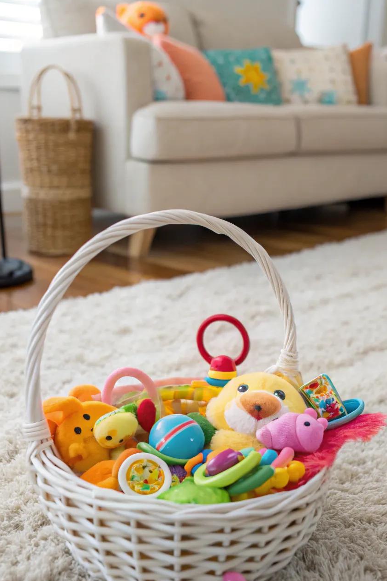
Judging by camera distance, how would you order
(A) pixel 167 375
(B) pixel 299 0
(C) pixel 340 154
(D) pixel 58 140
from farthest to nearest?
(B) pixel 299 0
(C) pixel 340 154
(D) pixel 58 140
(A) pixel 167 375

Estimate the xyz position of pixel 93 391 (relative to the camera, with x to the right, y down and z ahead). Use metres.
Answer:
(-0.14, 0.14, 0.90)

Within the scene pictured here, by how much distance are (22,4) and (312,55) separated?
4.63 ft

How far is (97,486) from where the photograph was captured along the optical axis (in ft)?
2.27

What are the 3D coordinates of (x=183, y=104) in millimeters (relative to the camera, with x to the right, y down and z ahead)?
(-35, -642, 2232)

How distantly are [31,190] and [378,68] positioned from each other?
2021 mm

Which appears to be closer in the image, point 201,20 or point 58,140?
point 58,140

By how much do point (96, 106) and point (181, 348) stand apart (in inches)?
48.4

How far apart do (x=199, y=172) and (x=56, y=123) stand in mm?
515

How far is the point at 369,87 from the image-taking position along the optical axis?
11.0 ft

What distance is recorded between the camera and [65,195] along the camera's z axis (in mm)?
2218

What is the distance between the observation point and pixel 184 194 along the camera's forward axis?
2.26 m

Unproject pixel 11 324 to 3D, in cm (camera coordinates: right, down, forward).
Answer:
(-43, 8, 154)

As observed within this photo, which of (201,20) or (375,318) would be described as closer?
(375,318)

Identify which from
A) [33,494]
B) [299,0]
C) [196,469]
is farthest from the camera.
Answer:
[299,0]

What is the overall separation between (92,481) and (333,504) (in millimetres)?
339

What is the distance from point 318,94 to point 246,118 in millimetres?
954

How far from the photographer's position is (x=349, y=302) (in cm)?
177

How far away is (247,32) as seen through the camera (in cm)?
324

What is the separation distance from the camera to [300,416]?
73 cm

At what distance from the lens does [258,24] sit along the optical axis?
3.33 meters

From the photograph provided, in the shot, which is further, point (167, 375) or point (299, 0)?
point (299, 0)

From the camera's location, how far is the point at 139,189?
7.18 feet
